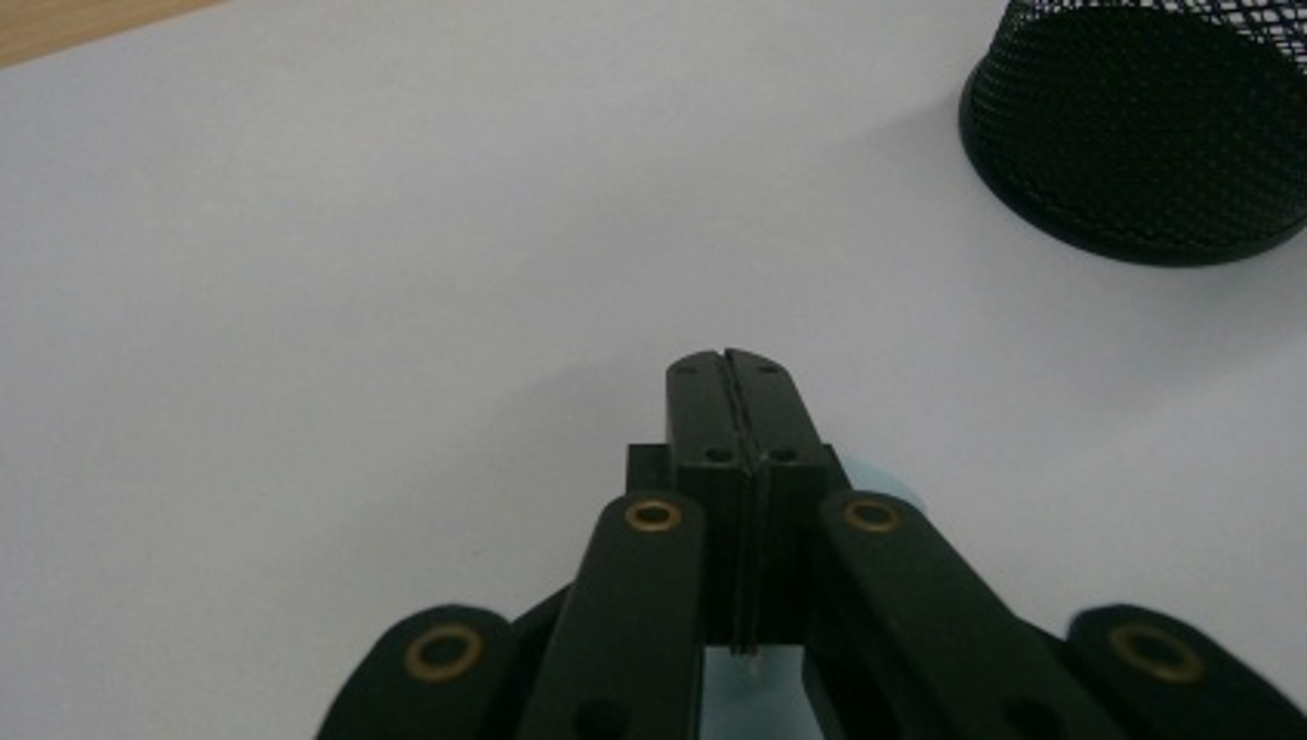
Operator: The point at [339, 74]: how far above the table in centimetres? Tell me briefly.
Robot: Relative to the table, the height of the point at [339, 74] is 0.0 cm.
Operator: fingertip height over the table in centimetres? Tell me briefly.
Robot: The tool tip's height over the table is 2.4 cm.
